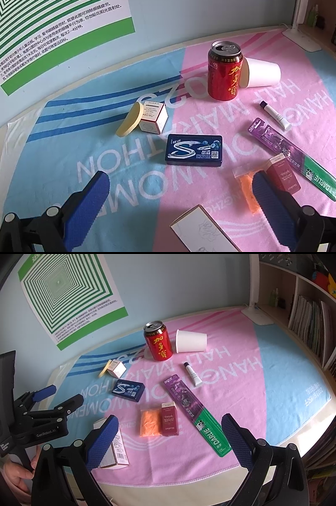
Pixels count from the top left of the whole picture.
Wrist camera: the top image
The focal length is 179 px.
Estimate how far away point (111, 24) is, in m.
0.415
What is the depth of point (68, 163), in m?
0.311
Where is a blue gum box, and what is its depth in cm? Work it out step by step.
Position in the image: (195, 150)
Edge pixels: (166, 149), (222, 151)
Size in pixels = √((222 - 166)² + (151 - 149)²) = 56 px
Physical size ≈ 9.1 cm
Depth = focal length · physical size / size in pixels = 179 · 9.1 / 56 = 29.1 cm
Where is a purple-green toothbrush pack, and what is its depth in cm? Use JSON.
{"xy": [296, 154], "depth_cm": 27.3}
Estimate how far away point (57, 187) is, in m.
0.280
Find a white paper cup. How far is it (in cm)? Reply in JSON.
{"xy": [263, 72], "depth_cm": 33.7}
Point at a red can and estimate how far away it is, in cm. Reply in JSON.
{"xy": [225, 72], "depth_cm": 29.8}
